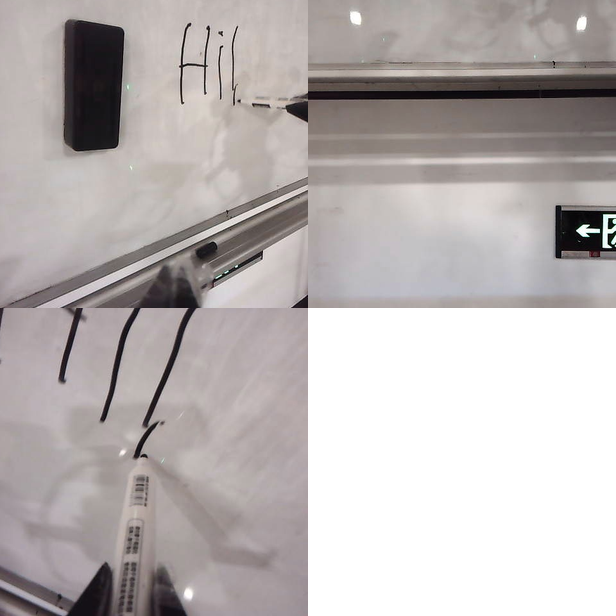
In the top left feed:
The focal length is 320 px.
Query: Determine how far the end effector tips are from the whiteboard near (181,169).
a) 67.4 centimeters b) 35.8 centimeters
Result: b
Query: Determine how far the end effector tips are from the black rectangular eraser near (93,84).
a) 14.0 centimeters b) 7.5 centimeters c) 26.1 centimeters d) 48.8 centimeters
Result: c
